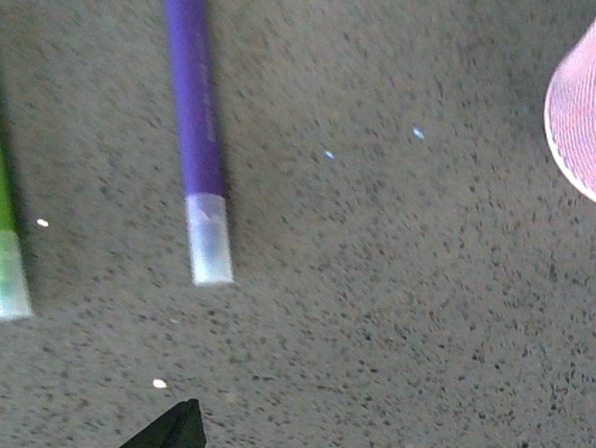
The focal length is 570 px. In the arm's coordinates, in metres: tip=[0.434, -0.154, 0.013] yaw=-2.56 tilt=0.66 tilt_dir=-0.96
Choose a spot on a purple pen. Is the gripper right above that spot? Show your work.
Purple pen: pixel (188, 30)
Spot straight below the gripper: (394, 401)
Gap right in the picture: about -0.084 m
Gap up in the picture: about 0.145 m
Picture right, in the arm's axes = (cos(yaw), sin(yaw)) = (cos(-2.56), sin(-2.56)) = (-0.836, -0.549)
Picture up, in the arm's axes = (-sin(yaw), cos(yaw)) = (0.549, -0.836)
Move = gap right * picture right + gap up * picture up = -0.084 * (-0.836, -0.549) + 0.145 * (0.549, -0.836) = (0.150, -0.075) m
New position = tip + move = (0.434, -0.154) + (0.150, -0.075) = (0.584, -0.229) m
Distance to move = sqrt(0.150^2 + (-0.075)^2) = 0.168 m
Lined up (within 0.02 m)? 0.168 >= 0.02, so no
